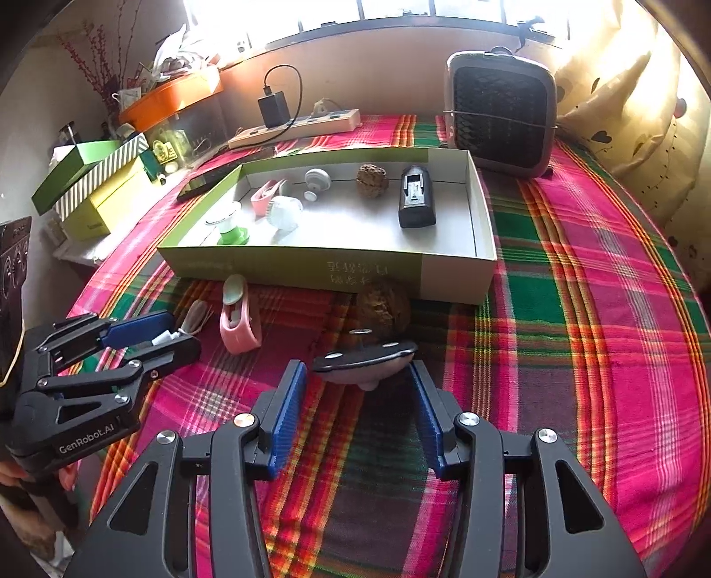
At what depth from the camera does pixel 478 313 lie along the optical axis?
0.466 feet

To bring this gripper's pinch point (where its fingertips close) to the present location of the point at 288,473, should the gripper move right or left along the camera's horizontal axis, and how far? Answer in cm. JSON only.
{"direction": "left", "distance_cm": 3.1}

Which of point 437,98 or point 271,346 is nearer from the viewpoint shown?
point 271,346

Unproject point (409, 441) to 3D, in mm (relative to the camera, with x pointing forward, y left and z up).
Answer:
(107, -25, -63)

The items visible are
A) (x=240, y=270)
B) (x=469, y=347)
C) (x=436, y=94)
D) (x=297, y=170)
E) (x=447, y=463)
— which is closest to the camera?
(x=447, y=463)

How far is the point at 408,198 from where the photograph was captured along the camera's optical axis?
0.191 m

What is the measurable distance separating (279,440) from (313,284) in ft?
0.346

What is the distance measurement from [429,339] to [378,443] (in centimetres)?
5.9

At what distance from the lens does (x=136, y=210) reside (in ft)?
1.293

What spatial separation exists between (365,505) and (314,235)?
0.182 meters

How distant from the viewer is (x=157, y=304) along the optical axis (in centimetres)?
19.3

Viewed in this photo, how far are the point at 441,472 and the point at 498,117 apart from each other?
278mm

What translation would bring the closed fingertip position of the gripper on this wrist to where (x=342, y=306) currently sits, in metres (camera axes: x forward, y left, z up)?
(0.031, 0.008, 0.032)

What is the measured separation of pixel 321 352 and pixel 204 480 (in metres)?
0.097

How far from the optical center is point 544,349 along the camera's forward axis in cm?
12.0

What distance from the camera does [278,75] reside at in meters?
0.452

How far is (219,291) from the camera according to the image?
187 mm

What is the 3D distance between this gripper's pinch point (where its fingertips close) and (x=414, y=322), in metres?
0.043

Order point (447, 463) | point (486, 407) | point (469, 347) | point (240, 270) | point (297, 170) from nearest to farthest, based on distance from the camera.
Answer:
1. point (447, 463)
2. point (486, 407)
3. point (469, 347)
4. point (240, 270)
5. point (297, 170)

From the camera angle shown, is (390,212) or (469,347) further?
(390,212)

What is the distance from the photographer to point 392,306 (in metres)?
0.129

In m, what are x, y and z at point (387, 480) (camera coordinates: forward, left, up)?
(0.097, -0.014, -0.077)

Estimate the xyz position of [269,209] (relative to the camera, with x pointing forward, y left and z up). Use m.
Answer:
(0.201, 0.067, 0.070)

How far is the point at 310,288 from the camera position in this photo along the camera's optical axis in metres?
0.169

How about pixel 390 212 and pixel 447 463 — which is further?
pixel 390 212

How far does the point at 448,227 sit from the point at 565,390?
0.137 m

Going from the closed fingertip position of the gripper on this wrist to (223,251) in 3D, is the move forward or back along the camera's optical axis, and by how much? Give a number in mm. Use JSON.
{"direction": "forward", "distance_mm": 32}
